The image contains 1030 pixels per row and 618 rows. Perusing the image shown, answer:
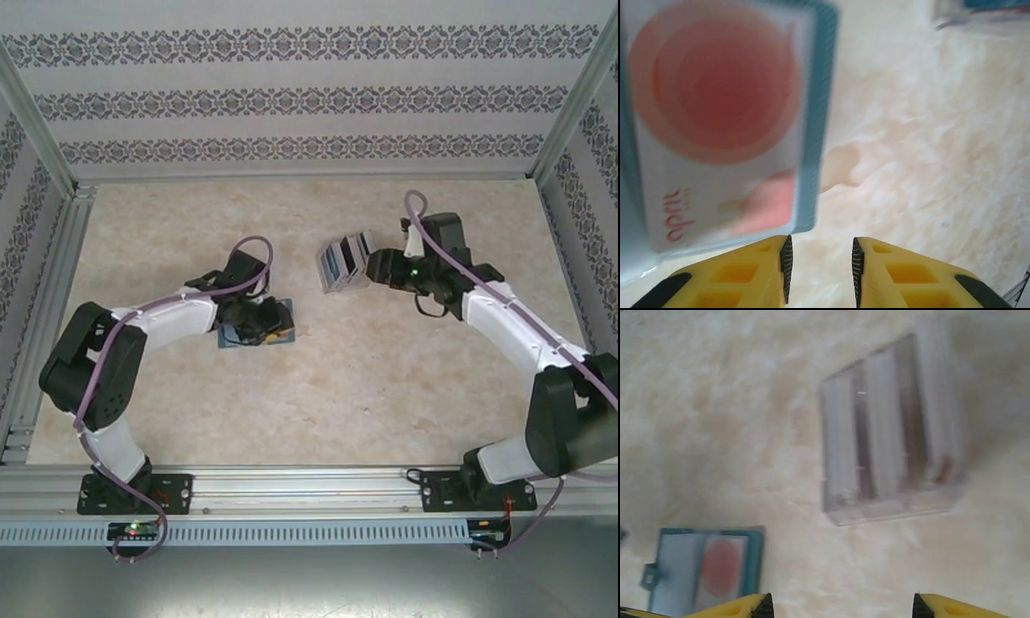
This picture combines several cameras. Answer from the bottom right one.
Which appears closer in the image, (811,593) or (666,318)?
(811,593)

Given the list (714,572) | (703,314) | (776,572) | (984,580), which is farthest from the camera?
(703,314)

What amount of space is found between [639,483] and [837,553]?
32.1 centimetres

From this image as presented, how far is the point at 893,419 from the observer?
0.623ft

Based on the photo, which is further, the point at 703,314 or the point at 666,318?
the point at 666,318

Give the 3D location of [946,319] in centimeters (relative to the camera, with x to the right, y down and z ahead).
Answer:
(9.8, -11.5, 26.6)

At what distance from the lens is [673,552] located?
0.36m

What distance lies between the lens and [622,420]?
0.52 meters

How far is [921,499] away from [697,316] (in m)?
0.42

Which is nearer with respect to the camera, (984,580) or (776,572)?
(984,580)

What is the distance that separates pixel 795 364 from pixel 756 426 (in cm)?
7.5

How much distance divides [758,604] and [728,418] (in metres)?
0.33

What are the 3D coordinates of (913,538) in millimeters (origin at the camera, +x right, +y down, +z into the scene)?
(64, 54, 234)

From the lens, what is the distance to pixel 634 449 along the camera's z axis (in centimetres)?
47.7

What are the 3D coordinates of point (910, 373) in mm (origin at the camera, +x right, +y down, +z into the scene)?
(50, -53, 196)

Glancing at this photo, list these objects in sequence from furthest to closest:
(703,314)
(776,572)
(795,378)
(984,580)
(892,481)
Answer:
1. (703,314)
2. (795,378)
3. (776,572)
4. (984,580)
5. (892,481)

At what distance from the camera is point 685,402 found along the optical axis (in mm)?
438

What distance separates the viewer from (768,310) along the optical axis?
1.291 ft

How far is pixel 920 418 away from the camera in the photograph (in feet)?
0.61

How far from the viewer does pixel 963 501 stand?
222mm

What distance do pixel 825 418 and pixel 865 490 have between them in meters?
0.06

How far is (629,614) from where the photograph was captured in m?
0.22

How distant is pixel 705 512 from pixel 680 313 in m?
0.32
